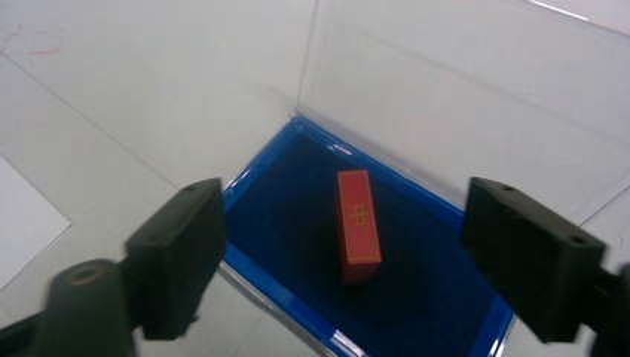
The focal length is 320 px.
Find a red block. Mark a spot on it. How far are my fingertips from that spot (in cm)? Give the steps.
Where the fingertips would meet: pixel (339, 197), depth ≈ 11.2 cm
Red block: pixel (360, 244), depth ≈ 10.2 cm
Forward = object depth - fingertip depth = 10.2 - 11.2 = -1.0 cm
Right of the fingertips ≈ 0.6 cm
Down from the fingertips ≈ 1.5 cm
Total distance = sqrt(forward^2 + right^2 + down^2) = sqrt((-1.0)^2 + 0.6^2 + 1.5^2) = 1.9 cm
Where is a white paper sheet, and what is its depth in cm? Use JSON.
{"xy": [33, 223], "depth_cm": 17.1}
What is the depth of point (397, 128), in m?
0.19
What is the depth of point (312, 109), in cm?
20.1
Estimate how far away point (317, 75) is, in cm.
21.4
